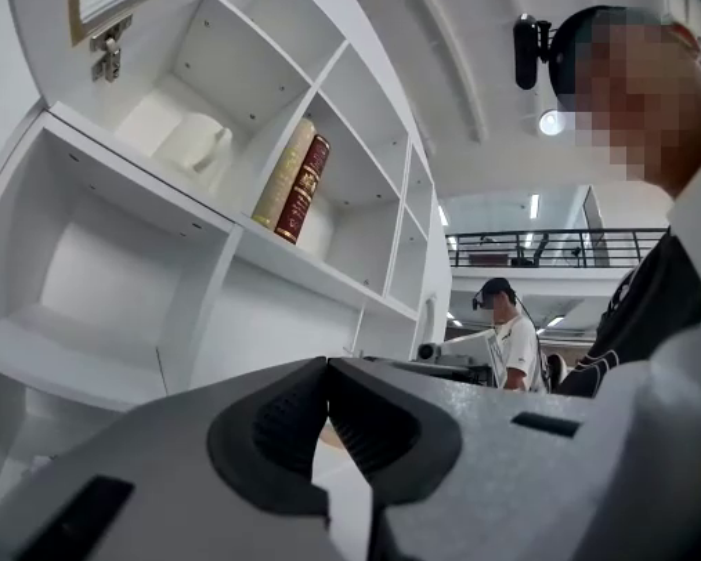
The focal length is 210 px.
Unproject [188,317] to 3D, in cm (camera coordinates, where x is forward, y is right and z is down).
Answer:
(22.2, -20.7, 5.2)

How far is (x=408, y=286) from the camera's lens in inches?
31.43

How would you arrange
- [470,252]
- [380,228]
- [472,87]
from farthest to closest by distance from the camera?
[470,252], [472,87], [380,228]

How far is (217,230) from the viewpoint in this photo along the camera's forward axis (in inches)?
8.66

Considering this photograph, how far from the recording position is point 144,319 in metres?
0.28

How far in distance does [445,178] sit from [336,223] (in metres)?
5.00

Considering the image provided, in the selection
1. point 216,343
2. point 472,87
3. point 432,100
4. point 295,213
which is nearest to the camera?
point 295,213

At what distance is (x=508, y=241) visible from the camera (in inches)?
143.44

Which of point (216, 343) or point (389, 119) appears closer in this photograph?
point (216, 343)

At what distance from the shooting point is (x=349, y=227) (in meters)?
0.68

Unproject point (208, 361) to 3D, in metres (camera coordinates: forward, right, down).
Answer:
(0.398, -0.316, 0.193)

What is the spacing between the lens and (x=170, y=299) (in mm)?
322

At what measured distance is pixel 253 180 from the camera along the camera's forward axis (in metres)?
0.25

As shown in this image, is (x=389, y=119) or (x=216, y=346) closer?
(x=216, y=346)

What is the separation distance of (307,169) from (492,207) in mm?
5570

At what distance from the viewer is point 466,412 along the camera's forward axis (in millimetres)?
56

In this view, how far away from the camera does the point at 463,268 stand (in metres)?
3.72

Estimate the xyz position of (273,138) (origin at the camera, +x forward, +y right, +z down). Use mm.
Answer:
(283, -124, -235)

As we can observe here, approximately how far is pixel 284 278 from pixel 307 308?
0.13 metres

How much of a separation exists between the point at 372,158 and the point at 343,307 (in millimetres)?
516

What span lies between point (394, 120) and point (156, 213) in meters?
0.76

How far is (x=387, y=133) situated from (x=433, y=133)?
4.28 m

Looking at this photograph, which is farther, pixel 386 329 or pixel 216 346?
pixel 386 329
